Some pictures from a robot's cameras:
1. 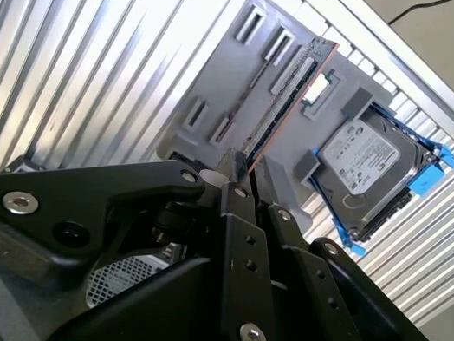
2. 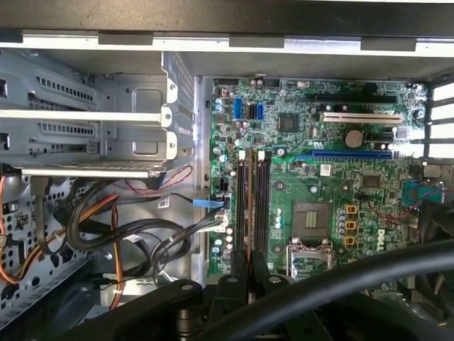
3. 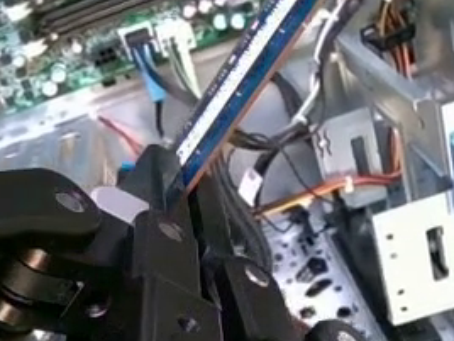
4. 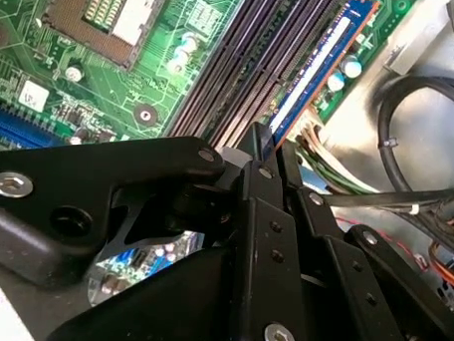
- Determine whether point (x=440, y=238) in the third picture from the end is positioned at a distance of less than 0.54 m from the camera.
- yes
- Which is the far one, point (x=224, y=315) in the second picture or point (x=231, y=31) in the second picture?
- point (x=231, y=31) in the second picture
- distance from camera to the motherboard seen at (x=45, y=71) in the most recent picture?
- 0.192 m
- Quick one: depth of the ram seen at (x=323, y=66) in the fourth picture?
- 0.139 m
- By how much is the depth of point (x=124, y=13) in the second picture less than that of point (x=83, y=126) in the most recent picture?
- 0.050 m
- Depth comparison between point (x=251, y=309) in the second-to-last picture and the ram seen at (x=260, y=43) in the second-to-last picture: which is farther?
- the ram seen at (x=260, y=43) in the second-to-last picture
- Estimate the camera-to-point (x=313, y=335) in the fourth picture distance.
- 0.074 m
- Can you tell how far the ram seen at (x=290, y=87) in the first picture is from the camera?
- 0.142 m
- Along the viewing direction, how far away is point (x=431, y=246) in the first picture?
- 0.519 m
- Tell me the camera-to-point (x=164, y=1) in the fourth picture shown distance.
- 0.175 m
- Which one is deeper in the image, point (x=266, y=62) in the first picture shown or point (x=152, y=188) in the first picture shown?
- point (x=266, y=62) in the first picture shown
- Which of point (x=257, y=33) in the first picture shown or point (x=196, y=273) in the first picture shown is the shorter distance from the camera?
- point (x=196, y=273) in the first picture shown
